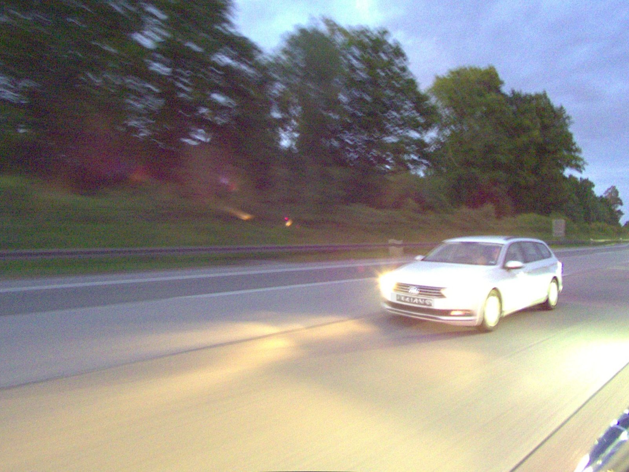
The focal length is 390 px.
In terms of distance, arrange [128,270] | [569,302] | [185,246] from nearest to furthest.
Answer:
[569,302] → [128,270] → [185,246]

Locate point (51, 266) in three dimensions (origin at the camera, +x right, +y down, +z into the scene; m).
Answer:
(-9.06, 1.01, 13.34)

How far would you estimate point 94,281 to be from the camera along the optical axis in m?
11.7

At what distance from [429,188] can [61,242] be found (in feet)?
159

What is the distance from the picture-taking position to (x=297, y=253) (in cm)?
2147

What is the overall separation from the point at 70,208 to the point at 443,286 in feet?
59.6

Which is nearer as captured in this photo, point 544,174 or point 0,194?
point 0,194

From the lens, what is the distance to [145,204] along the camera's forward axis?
20.8 meters

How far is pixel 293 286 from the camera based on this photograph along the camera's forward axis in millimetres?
10789

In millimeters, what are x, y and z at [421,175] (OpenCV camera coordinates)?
(16881, -9257, 61956)

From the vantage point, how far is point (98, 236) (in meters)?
17.7

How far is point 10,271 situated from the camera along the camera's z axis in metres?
12.4

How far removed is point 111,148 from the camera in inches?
1096

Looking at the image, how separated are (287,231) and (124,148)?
12.7m

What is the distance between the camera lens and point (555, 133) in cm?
6642

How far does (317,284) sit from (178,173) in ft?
70.5

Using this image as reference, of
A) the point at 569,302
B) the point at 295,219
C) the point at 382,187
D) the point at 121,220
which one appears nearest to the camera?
the point at 569,302

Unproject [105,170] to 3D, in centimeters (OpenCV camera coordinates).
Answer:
(-1474, -449, 2735)

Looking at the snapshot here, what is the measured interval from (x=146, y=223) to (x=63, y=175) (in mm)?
11971

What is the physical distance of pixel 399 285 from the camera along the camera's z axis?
23.1ft

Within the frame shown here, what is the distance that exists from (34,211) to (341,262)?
1444 cm

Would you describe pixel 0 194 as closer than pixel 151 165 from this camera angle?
Yes

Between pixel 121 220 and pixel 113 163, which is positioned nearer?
pixel 121 220
